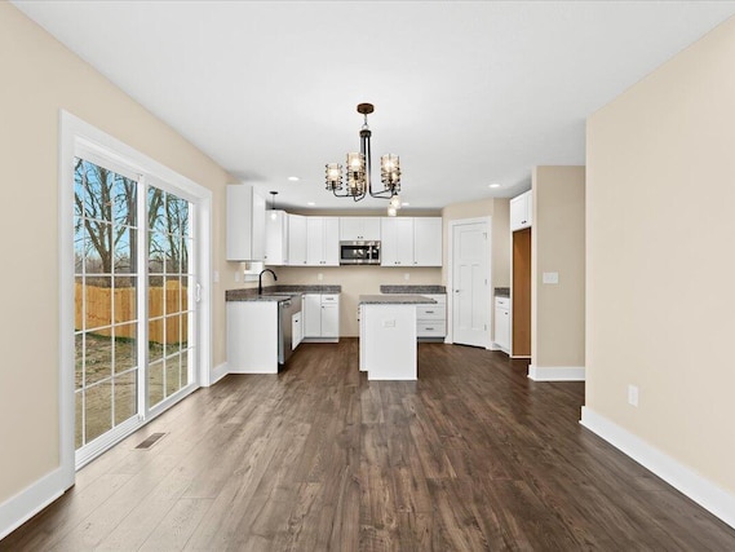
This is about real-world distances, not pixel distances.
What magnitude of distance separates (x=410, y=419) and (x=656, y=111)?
275 centimetres

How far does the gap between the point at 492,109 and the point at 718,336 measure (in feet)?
6.73

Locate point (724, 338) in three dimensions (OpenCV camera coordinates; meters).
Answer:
(1.78, 0.31, 2.03)

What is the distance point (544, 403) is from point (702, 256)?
2.07 m

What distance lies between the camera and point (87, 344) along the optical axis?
261 cm

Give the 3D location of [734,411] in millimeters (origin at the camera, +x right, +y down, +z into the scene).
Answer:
(1778, 657, 1965)

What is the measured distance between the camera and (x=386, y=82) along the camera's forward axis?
2.64 meters

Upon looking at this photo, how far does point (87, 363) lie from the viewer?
2617 mm

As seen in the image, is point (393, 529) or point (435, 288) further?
point (435, 288)

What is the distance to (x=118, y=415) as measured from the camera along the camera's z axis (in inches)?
117

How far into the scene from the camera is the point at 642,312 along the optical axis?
2.62 m

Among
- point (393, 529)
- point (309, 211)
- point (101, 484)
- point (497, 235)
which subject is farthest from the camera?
point (309, 211)

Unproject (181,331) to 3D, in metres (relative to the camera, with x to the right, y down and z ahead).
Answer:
(-1.83, 0.55, 4.00)

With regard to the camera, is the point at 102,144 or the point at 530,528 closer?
the point at 530,528

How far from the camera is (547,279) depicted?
15.0ft

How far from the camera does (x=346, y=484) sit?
7.50 ft

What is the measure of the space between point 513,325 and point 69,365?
510 cm

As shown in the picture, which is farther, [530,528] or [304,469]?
[304,469]

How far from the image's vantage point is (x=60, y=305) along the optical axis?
7.24ft

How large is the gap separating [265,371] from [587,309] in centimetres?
358

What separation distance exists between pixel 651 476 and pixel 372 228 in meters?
5.63

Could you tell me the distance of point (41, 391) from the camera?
6.86ft

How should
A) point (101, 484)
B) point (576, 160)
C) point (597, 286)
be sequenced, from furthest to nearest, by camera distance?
point (576, 160) > point (597, 286) > point (101, 484)
